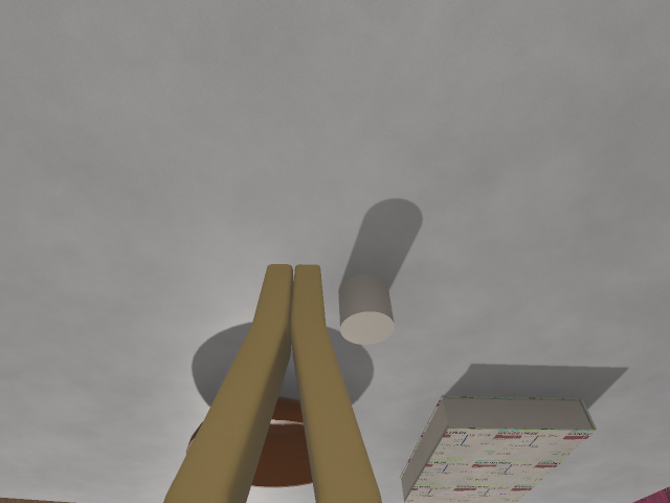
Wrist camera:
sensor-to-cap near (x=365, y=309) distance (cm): 24.8
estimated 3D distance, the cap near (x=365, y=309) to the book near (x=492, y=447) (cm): 22.6
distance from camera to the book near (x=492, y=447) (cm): 38.2
